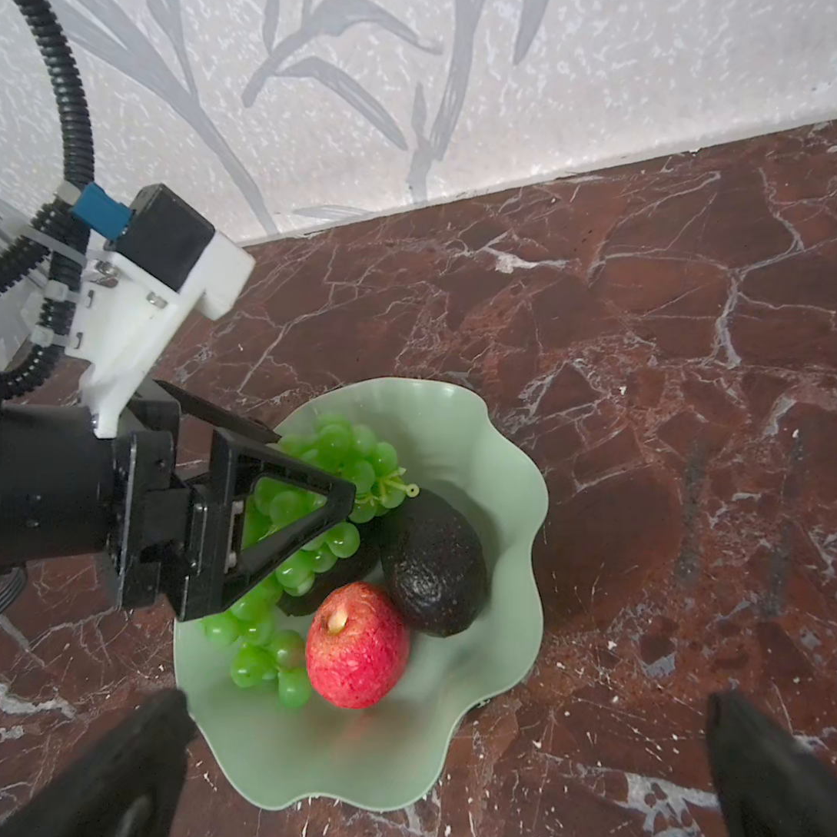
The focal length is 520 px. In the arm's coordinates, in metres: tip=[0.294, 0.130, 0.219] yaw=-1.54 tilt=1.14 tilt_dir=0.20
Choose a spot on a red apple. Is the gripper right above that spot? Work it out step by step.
Red apple: at (357, 646)
Spot straight below the gripper: (584, 787)
Error right in the image: about -0.101 m
Error up in the image: about 0.059 m
Image right, in the arm's axes = (cos(yaw), sin(yaw)) = (cos(-1.54), sin(-1.54)) = (0.031, -1.000)
Image up, in the arm's axes = (-sin(yaw), cos(yaw)) = (1.000, 0.031)
Move = error right * image right + error up * image up = -0.101 * (0.031, -1.000) + 0.059 * (1.000, 0.031) = (0.056, 0.103) m
New position = tip + move = (0.294, 0.130) + (0.056, 0.103) = (0.350, 0.233) m
Distance to move = sqrt(0.056^2 + 0.103^2) = 0.117 m
Lined up (within 0.02 m)? 0.117 >= 0.02, so no
